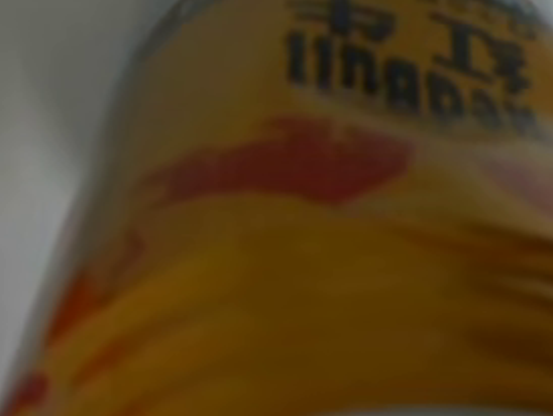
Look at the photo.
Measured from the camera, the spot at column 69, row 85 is 0.147 metres away.
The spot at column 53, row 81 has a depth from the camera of 0.147 metres.
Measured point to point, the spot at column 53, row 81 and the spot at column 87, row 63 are 0.004 metres apart.
